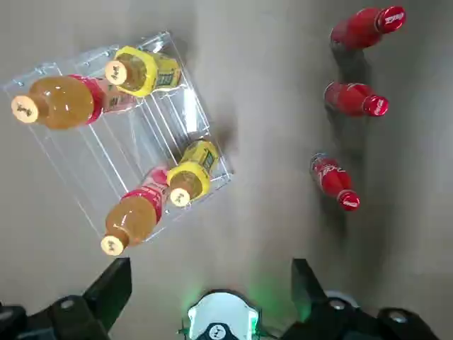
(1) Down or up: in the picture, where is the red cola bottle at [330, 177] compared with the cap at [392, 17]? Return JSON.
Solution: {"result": "down"}
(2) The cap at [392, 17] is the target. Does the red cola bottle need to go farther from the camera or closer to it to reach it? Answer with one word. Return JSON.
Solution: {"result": "closer"}
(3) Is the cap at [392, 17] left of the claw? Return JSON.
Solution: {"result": false}
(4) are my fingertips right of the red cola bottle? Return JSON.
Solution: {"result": false}
